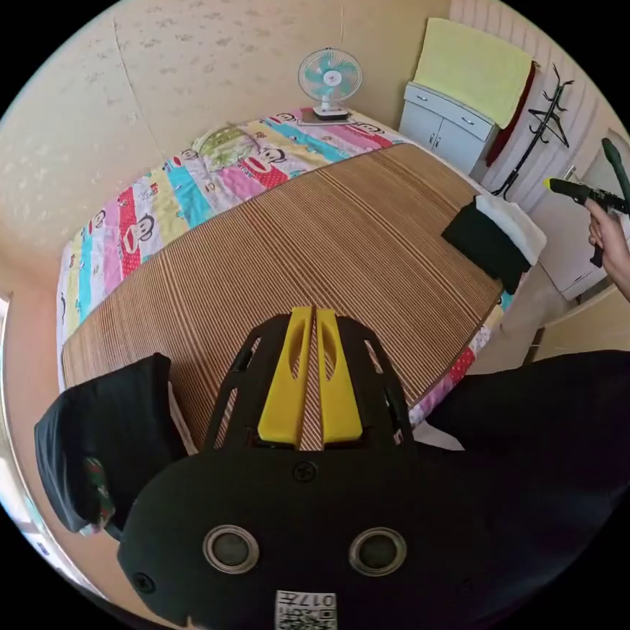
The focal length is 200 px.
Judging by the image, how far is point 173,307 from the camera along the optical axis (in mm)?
551

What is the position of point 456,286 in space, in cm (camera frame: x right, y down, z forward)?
(47.8, -9.4, 58.4)

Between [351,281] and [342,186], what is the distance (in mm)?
444

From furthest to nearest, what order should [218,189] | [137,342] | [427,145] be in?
1. [427,145]
2. [218,189]
3. [137,342]

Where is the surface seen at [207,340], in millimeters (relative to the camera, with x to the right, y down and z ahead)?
(-303, 72, 524)

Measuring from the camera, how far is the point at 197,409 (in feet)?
1.53

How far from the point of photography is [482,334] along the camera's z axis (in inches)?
20.96

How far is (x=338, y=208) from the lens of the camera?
685 millimetres

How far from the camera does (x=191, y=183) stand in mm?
747

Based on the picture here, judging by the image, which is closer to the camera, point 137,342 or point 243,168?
point 137,342

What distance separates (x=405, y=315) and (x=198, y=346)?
604 mm

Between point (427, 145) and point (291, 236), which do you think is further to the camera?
point (427, 145)

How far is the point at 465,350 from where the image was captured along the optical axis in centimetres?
52.0

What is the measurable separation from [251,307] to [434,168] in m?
1.14

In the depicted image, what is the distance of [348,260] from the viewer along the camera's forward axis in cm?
61.3

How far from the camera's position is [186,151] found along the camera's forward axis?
0.84 metres

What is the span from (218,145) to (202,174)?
0.24 metres

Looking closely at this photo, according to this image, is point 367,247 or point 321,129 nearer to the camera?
point 367,247

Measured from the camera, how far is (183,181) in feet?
2.48

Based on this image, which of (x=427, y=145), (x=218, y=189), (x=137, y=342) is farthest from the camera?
(x=427, y=145)

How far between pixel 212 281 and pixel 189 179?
0.67 metres

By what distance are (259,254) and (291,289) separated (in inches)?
6.54

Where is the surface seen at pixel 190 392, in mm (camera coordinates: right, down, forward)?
(-347, 217, 479)
